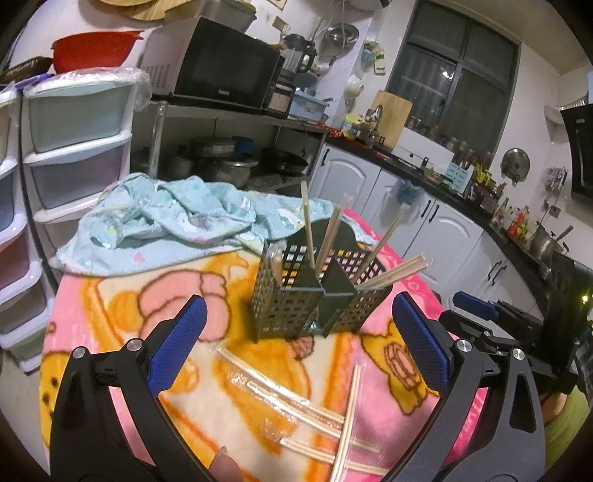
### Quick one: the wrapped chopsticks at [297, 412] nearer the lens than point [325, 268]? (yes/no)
yes

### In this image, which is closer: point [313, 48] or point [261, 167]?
point [313, 48]

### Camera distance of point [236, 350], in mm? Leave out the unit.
262

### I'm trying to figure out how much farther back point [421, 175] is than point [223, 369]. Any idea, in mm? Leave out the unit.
1201

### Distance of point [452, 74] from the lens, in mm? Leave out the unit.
1328

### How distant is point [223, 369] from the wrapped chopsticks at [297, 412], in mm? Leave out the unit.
102

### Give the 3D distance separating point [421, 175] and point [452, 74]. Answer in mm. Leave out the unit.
1189

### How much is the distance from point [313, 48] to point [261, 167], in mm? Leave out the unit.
794

